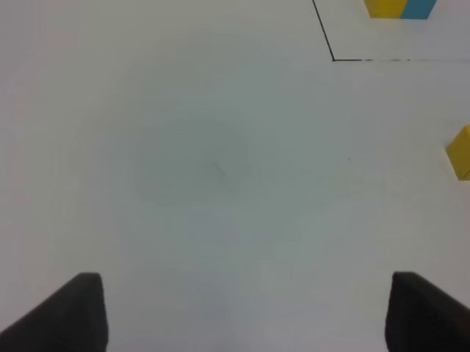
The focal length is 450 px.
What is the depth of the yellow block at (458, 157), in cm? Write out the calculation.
Physical size: about 4.4 cm
Edges: (458, 134), (458, 179)
Apparent size = 179 - 134 = 45 px
Depth = focal length * physical size / apparent size = 450 * 4.4 / 45 = 44.0 cm
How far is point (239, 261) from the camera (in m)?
0.37
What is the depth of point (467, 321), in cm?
9.0
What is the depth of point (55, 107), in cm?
45.1
